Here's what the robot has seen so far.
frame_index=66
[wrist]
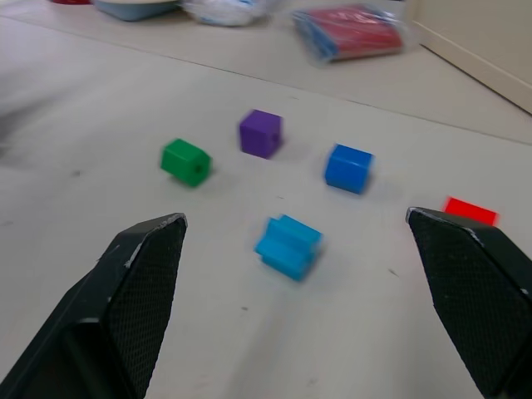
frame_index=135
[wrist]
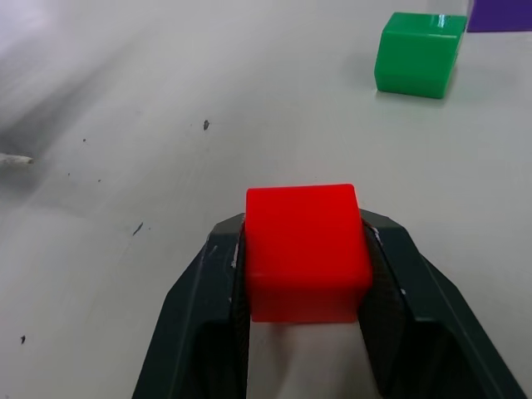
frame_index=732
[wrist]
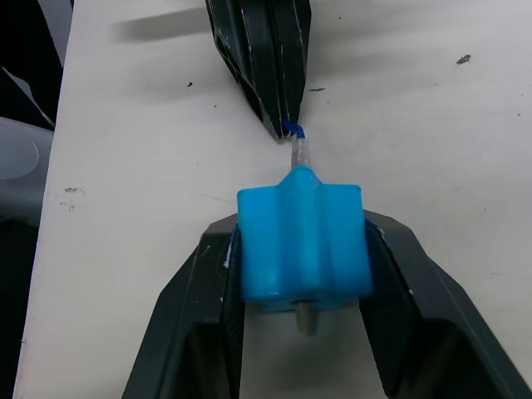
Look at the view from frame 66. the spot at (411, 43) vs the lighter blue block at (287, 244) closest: the lighter blue block at (287, 244)
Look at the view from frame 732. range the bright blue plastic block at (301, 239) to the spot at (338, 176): 4 cm
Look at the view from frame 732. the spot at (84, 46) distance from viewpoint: 15 cm
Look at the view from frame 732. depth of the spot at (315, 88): 13 cm
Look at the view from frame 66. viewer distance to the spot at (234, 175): 27 cm
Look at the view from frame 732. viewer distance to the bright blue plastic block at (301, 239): 7 cm
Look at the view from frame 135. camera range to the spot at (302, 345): 9 cm
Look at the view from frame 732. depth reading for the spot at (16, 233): 28 cm
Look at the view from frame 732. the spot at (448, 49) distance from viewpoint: 14 cm
